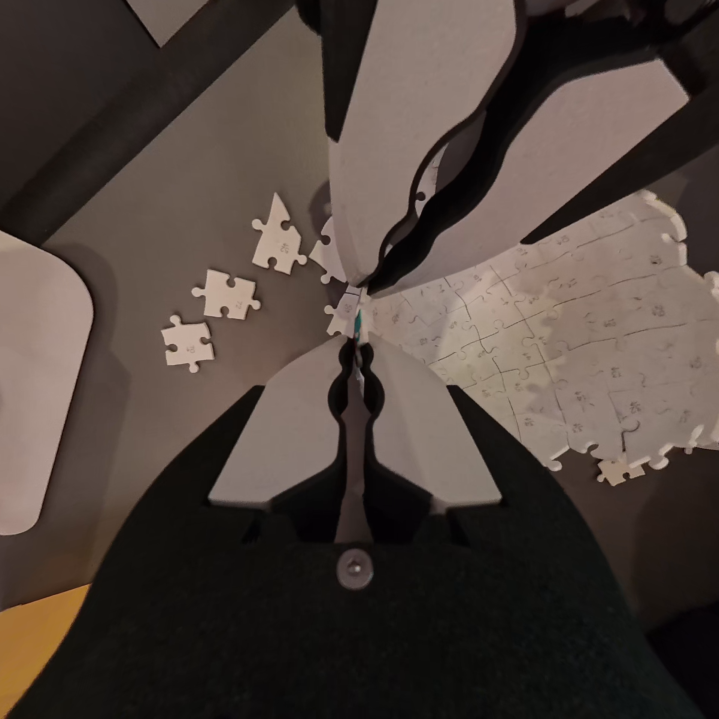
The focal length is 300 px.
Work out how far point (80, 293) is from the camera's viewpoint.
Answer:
181 mm
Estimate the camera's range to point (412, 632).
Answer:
42 mm
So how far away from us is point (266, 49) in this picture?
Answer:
152 mm
